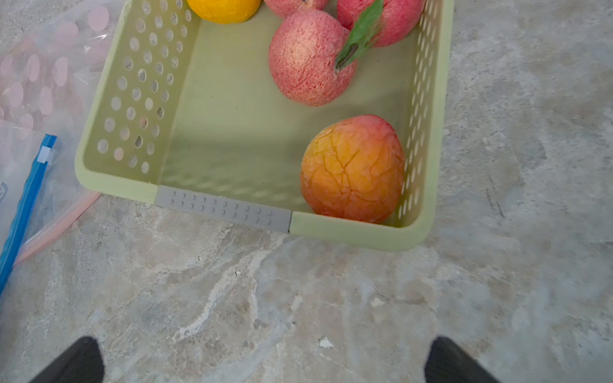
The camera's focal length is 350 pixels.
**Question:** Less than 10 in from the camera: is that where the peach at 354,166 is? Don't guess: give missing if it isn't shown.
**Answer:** Yes

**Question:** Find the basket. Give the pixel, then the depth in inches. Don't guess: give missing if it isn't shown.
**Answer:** 125,66, 9.2 in

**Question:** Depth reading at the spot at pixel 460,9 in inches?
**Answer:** 11.4

